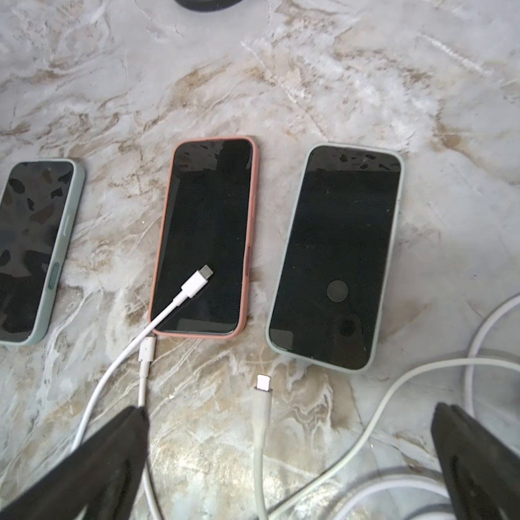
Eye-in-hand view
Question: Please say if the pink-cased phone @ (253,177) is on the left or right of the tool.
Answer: Left

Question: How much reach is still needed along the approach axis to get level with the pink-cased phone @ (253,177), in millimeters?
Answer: 171 mm

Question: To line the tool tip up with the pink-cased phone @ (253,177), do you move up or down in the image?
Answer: Up

